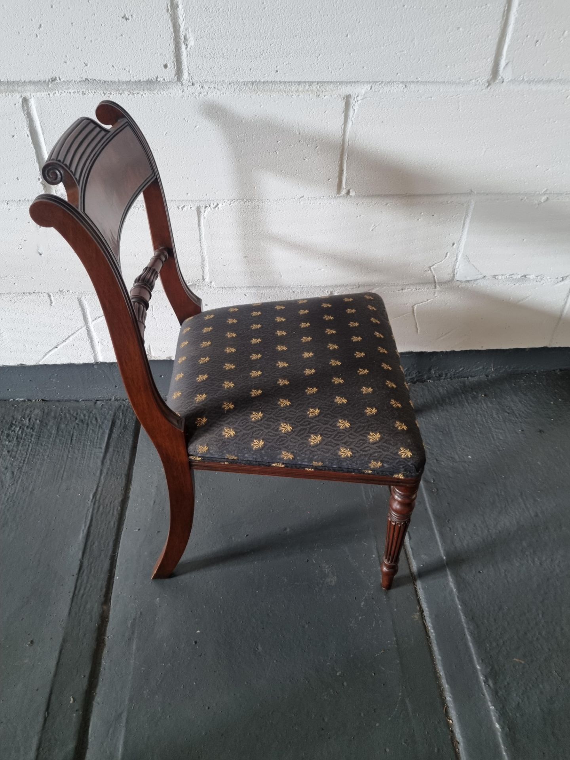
Operator: How far away from the viewer does the seat cushion sit?
Robot: Roughly 1.38 meters.
Operator: What distance is the spot at pixel (x=428, y=233) from the camera at?
Robot: Roughly 1.77 meters.
Operator: How far from the curved rear leg at pixel (x=177, y=507) is the reeded tapered front leg at pixel (x=397, y=529)?
Robot: Roughly 0.44 meters.
Operator: How much distance separates the camera from the curved rear leg at pixel (x=177, y=507)?
Robot: Roughly 1.43 meters.
Operator: the depth at the reeded tapered front leg at pixel (x=397, y=529)?
Robot: Roughly 1.41 meters.
Operator: I want to know how far the spot at pixel (x=500, y=24) is from the camera.
Robot: Roughly 1.45 meters.
Operator: How far does the camera sit from the spot at pixel (x=347, y=407)?
Robot: Roughly 1.34 meters.
Operator: What distance separates the spot at pixel (x=230, y=354) from the camera?
Robot: Roughly 1.46 meters.
